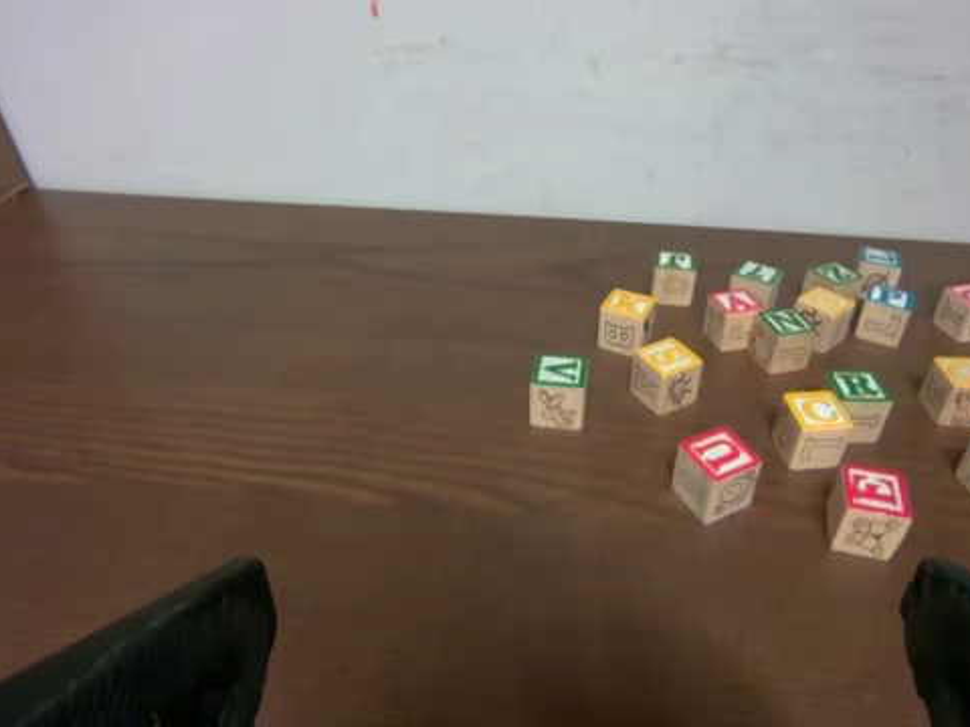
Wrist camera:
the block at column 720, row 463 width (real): 4.6cm
